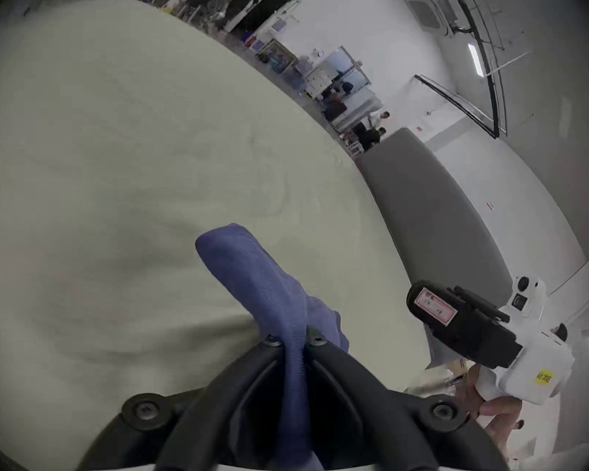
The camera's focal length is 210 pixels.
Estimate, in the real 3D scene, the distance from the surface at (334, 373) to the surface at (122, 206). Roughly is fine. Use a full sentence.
The segment joining the surface at (334, 373) and the surface at (122, 206) has a length of 25 cm.
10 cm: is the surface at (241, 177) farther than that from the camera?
Yes
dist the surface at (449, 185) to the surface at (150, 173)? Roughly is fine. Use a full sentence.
In the real scene, the surface at (449, 185) and the surface at (150, 173) are separated by 129 cm, point to point.
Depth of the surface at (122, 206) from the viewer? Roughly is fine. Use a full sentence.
The distance from the camera to the surface at (122, 206) is 17 cm.
